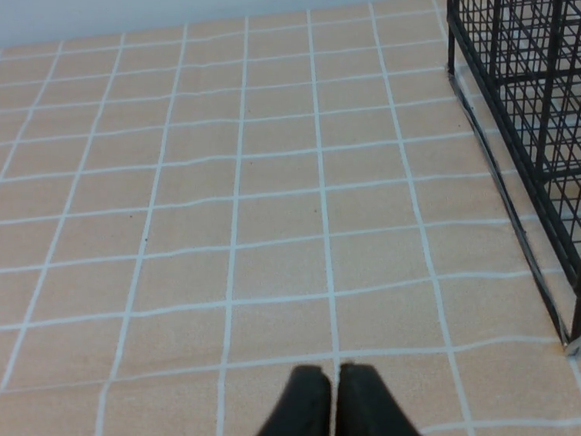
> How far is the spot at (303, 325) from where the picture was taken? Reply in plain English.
Along the camera's viewing axis, the spot at (303, 325) is 308 mm out.
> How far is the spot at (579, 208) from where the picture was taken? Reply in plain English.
Along the camera's viewing axis, the spot at (579, 208) is 344 mm out.
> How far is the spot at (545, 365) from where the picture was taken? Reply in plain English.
Along the camera's viewing axis, the spot at (545, 365) is 276 mm out.
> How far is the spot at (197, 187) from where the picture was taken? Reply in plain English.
Along the camera's viewing axis, the spot at (197, 187) is 396 mm out.
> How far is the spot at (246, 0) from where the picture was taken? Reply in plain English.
Along the camera's viewing axis, the spot at (246, 0) is 556 mm out.
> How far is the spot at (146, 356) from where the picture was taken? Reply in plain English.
Along the camera's viewing axis, the spot at (146, 356) is 304 mm out.
